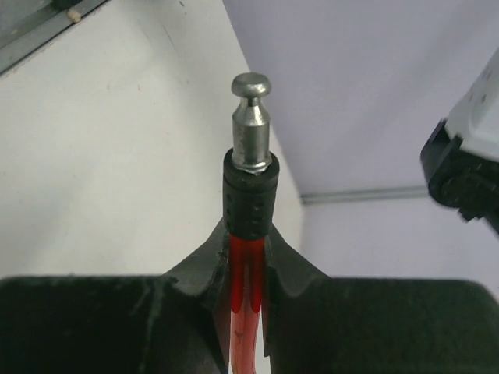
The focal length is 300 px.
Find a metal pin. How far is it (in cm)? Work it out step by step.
Location: (252, 157)
Endpoints: (251, 72), (251, 173)
Apparent span = 173 - 72 = 101 px
Real span: about 2.7 cm
Distance from the camera = focal length * real span / apparent span = 300 * 2.7 / 101 = 8.0 cm
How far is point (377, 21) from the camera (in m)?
0.574
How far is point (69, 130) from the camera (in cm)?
25.0
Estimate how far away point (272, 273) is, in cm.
8.3
